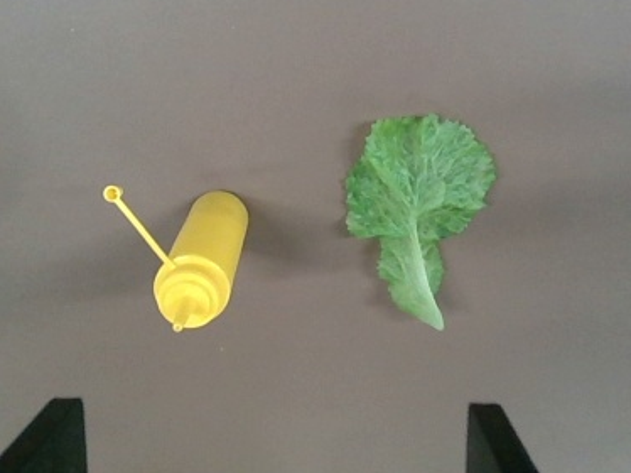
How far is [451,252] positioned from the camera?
55.5 centimetres

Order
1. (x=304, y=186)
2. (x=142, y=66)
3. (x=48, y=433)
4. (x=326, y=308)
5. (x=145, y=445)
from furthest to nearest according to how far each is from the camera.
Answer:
1. (x=145, y=445)
2. (x=326, y=308)
3. (x=304, y=186)
4. (x=142, y=66)
5. (x=48, y=433)

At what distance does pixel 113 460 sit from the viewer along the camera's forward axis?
0.63 m

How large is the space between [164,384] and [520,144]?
37.3 cm

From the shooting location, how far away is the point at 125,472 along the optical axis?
63.3 centimetres

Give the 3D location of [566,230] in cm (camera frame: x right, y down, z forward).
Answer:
(21.1, -0.6, 54.8)

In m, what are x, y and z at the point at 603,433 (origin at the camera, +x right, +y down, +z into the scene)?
(0.269, 0.183, 0.621)

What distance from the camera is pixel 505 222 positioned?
1.790ft

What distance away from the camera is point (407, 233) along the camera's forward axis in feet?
1.71

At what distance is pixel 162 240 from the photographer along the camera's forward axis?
548mm

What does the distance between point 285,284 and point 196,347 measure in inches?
3.92

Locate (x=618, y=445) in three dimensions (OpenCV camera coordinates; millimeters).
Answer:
(286, 196, 626)

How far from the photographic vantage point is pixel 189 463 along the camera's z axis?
63.1 centimetres

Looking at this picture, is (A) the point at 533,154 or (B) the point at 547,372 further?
(B) the point at 547,372

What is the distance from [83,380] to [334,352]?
22.6cm

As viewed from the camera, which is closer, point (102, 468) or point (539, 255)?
point (539, 255)

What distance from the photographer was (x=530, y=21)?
48.5 cm

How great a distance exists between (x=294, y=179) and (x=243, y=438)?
25.3cm

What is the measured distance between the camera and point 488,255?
1.825ft

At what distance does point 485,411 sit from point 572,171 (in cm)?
42.8

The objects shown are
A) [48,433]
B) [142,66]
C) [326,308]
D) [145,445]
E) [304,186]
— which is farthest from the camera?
[145,445]

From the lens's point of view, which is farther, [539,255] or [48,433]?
[539,255]

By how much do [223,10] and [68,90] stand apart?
0.451 ft
